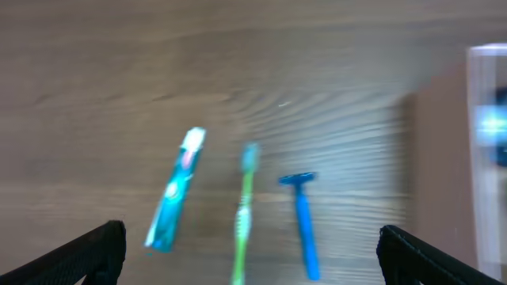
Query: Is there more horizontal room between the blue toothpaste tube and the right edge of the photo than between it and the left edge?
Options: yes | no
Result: yes
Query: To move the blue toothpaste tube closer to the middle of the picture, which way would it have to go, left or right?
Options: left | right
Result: right
